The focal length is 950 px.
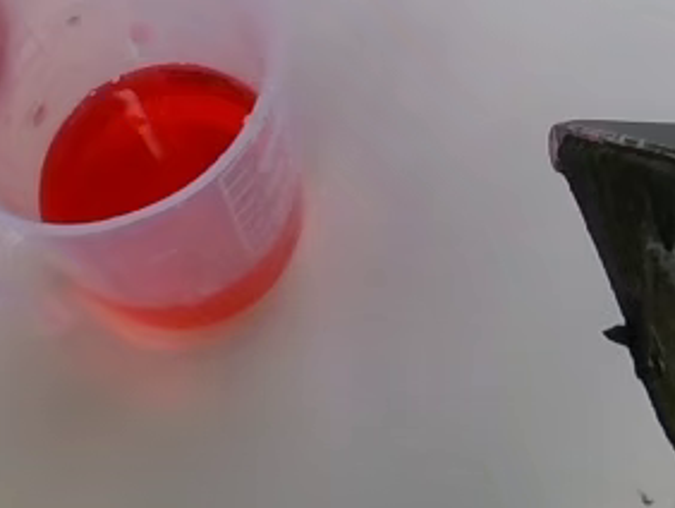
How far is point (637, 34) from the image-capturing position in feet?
0.902

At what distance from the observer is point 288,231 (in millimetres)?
241

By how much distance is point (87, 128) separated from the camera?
0.776 feet

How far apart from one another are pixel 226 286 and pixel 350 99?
69 mm

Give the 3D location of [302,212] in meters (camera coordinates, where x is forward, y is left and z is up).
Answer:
(0.252, 0.010, 0.011)

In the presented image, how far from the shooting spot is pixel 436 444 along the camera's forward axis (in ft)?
0.774

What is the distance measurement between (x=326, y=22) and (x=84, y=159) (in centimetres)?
8.4

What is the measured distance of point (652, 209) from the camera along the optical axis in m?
0.088

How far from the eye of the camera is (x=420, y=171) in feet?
0.848

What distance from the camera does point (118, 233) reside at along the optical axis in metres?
0.184

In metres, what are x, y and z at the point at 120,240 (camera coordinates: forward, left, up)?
(0.189, 0.044, 0.003)

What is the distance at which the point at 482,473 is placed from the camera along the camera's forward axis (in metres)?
0.234

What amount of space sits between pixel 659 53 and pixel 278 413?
14.3cm

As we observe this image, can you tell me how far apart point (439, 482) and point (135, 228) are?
0.322ft

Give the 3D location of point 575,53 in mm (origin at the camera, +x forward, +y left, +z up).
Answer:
(272, -65, 56)

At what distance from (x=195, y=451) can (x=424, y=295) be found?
0.069m

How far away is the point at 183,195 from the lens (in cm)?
18.5
